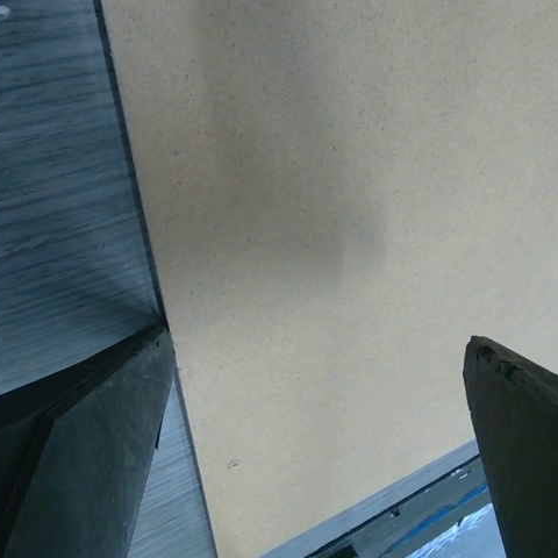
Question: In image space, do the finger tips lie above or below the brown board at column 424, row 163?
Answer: below

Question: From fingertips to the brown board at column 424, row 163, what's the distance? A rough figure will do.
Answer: approximately 7 centimetres

